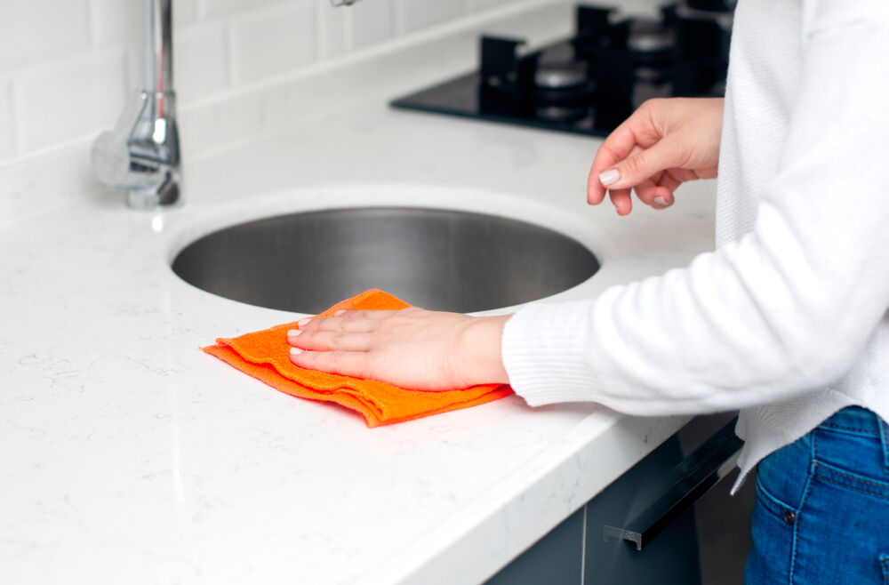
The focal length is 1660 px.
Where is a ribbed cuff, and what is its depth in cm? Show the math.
Location: (549, 352)
Edges: (547, 404), (551, 303)
Apparent span = sqrt((551 - 547)**2 + (404 - 303)**2) = 101 px
Real span ~ 7.5 cm
Distance = focal length * real span / apparent span = 1660 * 7.5 / 101 = 123.3 cm
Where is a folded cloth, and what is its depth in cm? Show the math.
Location: (346, 388)
Edges: (204, 348), (508, 394)
Apparent span = sqrt((508 - 204)**2 + (394 - 348)**2) = 307 px
Real span ~ 23.4 cm
Distance = focal length * real span / apparent span = 1660 * 23.4 / 307 = 126.5 cm
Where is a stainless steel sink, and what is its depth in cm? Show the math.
Location: (386, 260)
Edges: (172, 264), (596, 260)
Apparent span = sqrt((596 - 172)**2 + (264 - 260)**2) = 424 px
Real span ~ 45.5 cm
Distance = focal length * real span / apparent span = 1660 * 45.5 / 424 = 178.1 cm
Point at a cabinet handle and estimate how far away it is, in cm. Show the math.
Location: (684, 486)
Edges: (606, 540), (736, 436)
Apparent span = sqrt((736 - 606)**2 + (540 - 436)**2) = 166 px
Real span ~ 14.0 cm
Distance = focal length * real span / apparent span = 1660 * 14.0 / 166 = 140.0 cm
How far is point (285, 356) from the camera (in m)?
1.304
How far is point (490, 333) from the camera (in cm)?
126.2
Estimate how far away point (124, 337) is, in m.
1.353
